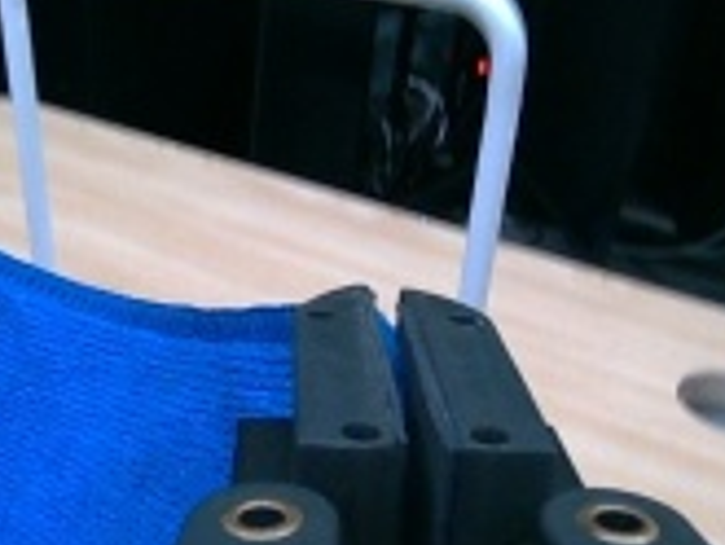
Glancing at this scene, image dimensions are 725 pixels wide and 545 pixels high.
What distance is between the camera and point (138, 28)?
1.586m

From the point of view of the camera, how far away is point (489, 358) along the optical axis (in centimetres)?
9.7

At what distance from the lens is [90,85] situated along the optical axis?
1557mm

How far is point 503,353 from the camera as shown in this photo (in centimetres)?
9.8

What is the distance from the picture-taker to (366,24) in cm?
160.7

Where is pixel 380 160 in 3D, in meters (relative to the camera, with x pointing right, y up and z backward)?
(0.031, 0.215, -1.880)

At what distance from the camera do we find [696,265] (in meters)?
1.990

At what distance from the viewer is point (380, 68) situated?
187.6cm

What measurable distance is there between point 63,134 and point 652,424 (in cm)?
43.8

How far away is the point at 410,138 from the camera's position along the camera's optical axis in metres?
1.955

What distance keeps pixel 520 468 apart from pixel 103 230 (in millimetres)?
474

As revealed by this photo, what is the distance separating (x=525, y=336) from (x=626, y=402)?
0.062 m

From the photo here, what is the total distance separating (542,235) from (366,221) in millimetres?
1584

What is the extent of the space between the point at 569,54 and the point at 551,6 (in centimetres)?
15.0

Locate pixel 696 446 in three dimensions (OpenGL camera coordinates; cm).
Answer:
(13.6, -7.1, -39.3)

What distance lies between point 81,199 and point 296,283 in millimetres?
159

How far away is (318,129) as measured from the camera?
1.707m

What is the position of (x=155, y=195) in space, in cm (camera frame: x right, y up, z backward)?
(-12.5, 4.6, -57.2)
